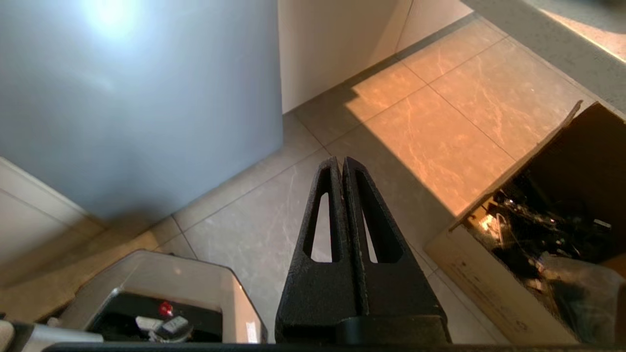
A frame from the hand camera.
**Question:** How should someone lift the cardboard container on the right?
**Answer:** Support it from underneath, keeping it upright

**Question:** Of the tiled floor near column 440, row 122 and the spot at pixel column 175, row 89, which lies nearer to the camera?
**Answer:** Should be the spot at pixel column 175, row 89.

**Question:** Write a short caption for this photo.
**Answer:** Black gripper above a sunlit floor

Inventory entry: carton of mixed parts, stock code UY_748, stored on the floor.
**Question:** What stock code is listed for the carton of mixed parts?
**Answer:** The stock code listed for the carton is UY_748.

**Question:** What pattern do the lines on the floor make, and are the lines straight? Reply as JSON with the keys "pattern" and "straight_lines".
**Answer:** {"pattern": "grid of tiles", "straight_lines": true}

